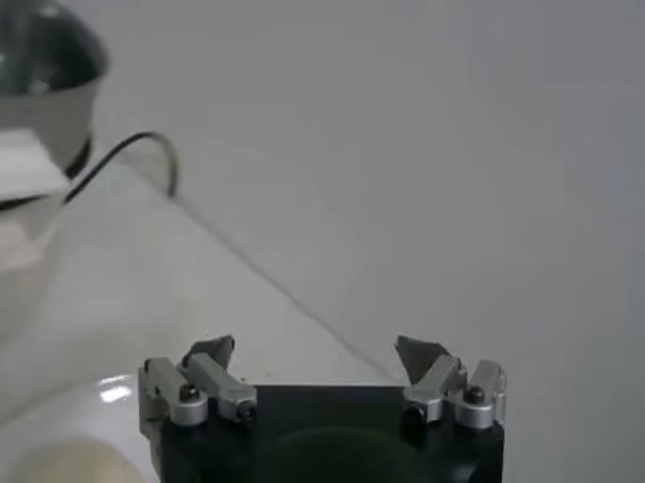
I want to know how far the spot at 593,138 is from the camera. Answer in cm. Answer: 36.1
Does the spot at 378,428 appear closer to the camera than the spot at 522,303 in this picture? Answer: yes
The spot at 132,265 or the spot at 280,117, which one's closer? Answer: spot at 132,265
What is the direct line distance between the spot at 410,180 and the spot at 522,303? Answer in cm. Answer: 15.9
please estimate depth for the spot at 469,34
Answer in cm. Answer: 39.3
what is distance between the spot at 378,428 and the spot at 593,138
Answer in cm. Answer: 32.8
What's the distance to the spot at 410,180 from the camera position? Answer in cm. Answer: 45.0
